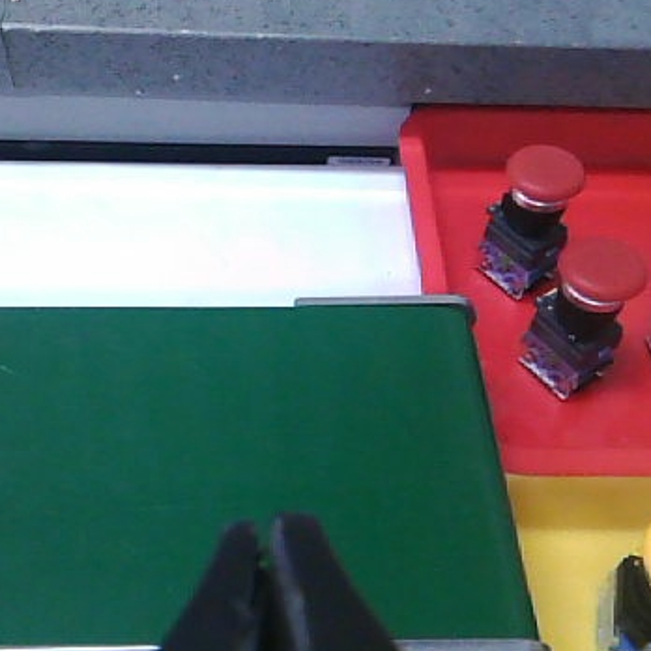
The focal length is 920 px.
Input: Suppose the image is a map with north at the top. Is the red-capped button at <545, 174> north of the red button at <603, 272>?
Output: Yes
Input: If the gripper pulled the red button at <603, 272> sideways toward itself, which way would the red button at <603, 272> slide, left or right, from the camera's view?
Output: Left
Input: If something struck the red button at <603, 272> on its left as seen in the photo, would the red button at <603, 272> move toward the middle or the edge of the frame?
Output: The edge
